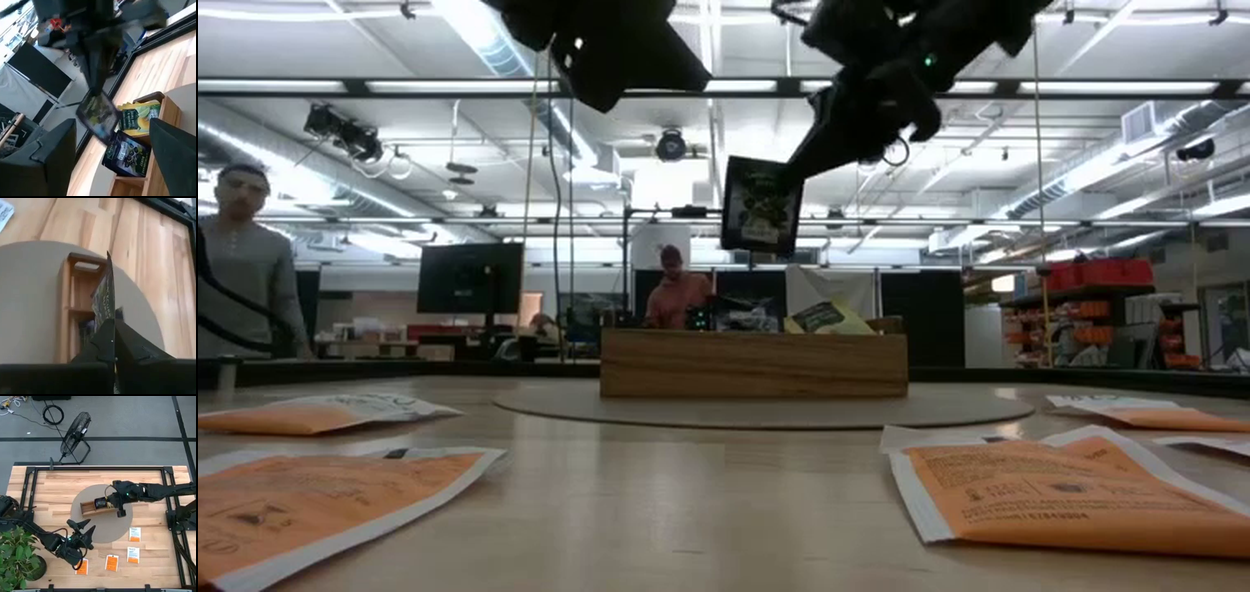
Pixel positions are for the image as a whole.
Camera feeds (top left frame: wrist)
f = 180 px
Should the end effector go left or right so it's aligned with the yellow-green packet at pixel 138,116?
My answer: right.
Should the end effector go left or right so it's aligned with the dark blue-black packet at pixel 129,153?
My answer: right.
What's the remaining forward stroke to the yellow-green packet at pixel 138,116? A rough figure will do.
Close to 9 inches.
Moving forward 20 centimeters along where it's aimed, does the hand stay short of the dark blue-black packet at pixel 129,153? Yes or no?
No.
